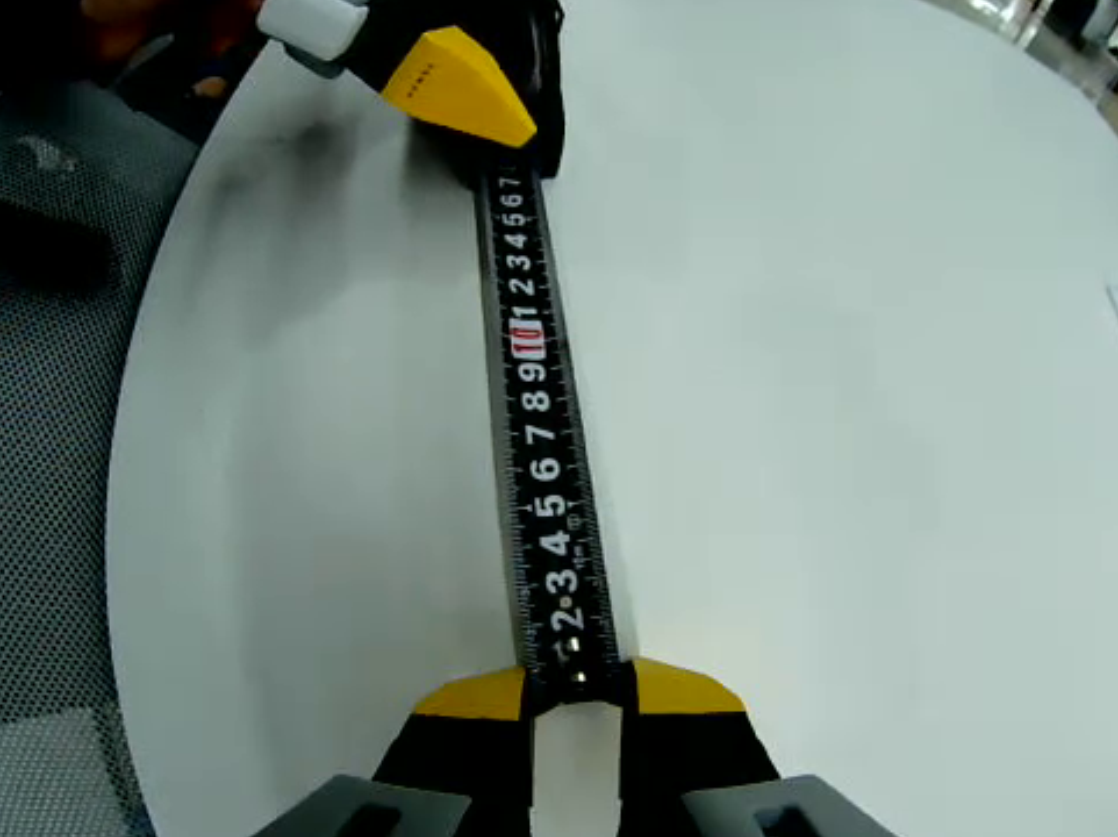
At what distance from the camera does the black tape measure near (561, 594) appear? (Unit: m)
0.11
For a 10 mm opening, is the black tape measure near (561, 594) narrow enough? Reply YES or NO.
NO.
